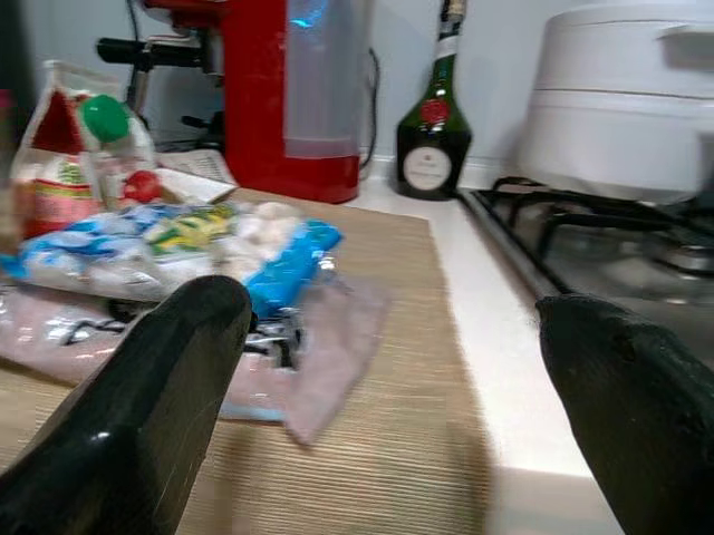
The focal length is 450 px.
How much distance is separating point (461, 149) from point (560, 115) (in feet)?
0.45

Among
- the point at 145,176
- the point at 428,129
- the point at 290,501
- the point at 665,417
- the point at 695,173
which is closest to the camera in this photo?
the point at 665,417

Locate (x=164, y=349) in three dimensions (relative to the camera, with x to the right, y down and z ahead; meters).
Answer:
(-0.028, 0.013, 0.066)

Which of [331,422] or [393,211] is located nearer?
[331,422]

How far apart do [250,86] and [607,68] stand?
1.100 feet

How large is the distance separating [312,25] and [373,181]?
247mm

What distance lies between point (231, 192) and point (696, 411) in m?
0.45

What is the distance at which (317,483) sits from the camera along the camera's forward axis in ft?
0.48

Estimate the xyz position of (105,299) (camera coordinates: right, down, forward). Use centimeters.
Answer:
(-9.8, 1.5, 17.4)

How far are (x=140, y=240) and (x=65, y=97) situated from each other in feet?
0.50

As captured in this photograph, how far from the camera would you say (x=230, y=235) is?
193 millimetres

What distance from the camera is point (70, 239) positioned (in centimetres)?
16.7

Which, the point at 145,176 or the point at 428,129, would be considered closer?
the point at 145,176

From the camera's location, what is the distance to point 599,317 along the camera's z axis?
80 mm

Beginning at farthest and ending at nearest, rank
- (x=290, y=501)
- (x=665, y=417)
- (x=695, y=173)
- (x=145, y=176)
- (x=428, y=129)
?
(x=428, y=129) → (x=695, y=173) → (x=145, y=176) → (x=290, y=501) → (x=665, y=417)

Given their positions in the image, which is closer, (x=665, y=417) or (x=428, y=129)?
(x=665, y=417)

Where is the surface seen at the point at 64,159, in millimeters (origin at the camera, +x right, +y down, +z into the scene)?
(-182, -62, 280)

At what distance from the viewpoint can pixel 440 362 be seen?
0.21 m

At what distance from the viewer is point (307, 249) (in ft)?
0.65

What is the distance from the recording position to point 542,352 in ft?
0.34

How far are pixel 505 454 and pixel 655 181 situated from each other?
36.9 cm

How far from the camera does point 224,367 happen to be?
90 mm

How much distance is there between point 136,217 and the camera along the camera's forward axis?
0.19 metres
